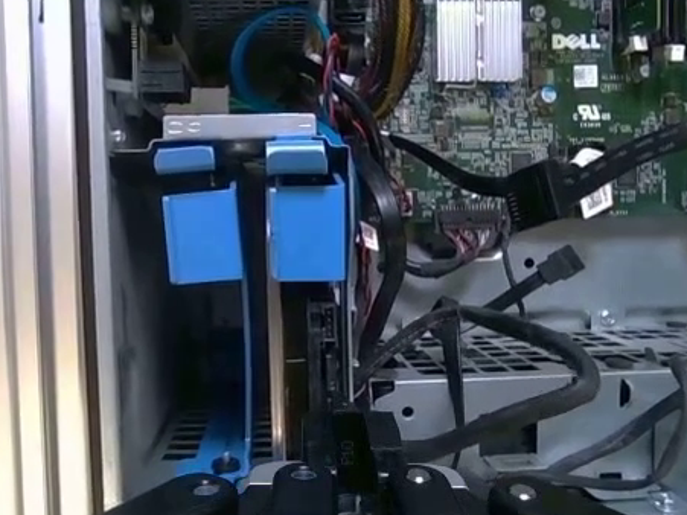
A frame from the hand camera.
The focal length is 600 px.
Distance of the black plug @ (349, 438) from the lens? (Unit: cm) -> 15.3 centimetres
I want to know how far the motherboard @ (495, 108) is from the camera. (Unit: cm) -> 31.6 centimetres
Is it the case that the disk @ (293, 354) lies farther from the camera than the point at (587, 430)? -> no
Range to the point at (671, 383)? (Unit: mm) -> 249 millimetres
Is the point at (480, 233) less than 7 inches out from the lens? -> no
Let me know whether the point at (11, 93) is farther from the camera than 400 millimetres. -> no
